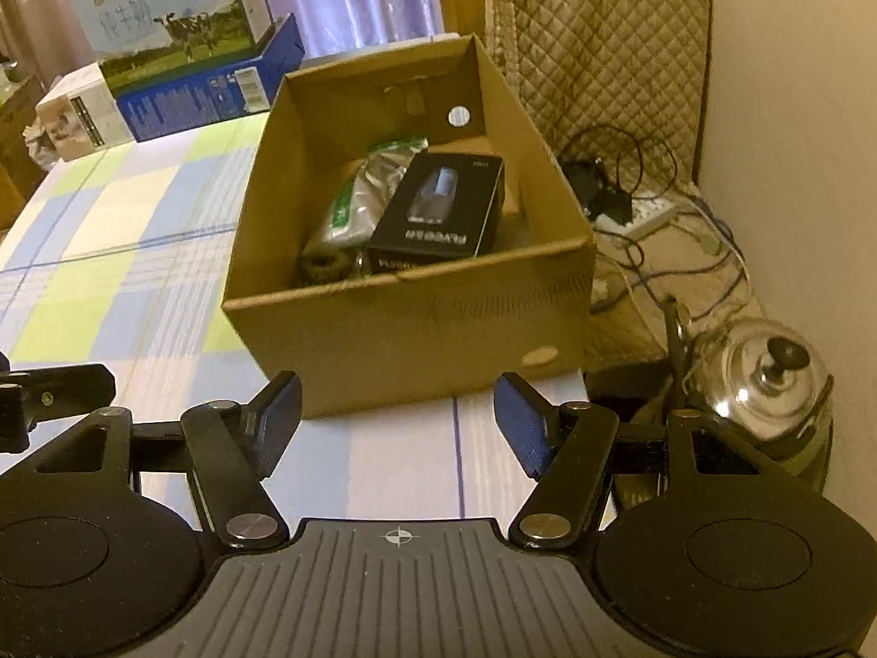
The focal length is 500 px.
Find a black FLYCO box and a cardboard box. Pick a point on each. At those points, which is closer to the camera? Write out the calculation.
Black FLYCO box: at (445, 208), depth ≈ 37.0 cm
Cardboard box: at (441, 329), depth ≈ 28.8 cm
Depths: 28.8 < 37.0
Answer: cardboard box
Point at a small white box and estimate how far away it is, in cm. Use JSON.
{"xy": [82, 118], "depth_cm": 72.5}
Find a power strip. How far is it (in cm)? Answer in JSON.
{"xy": [653, 214], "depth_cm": 83.3}
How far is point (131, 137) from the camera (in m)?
0.767
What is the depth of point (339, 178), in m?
0.563
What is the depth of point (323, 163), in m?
0.579
